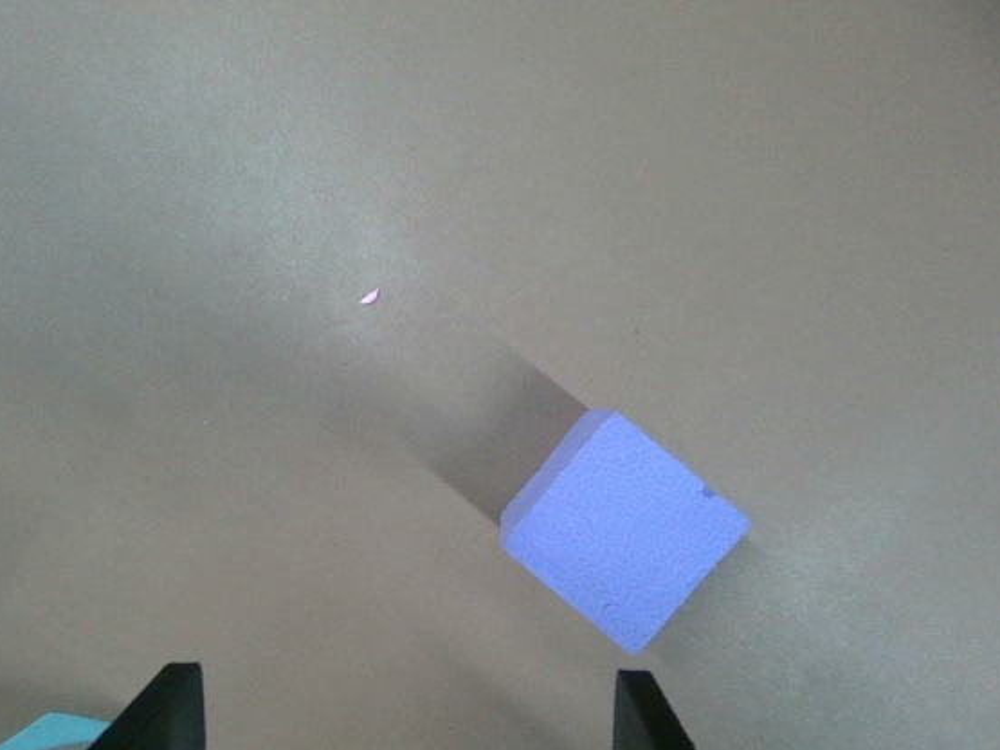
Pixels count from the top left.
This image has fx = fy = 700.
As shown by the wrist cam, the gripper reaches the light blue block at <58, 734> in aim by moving down.
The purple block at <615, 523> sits 9.9 centimeters from the gripper's fingertips.
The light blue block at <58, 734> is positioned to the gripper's left.
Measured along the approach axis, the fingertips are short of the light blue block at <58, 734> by 12.7 centimeters.
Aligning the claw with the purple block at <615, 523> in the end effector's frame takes 6.3 centimeters to the right and 2.9 centimeters up.
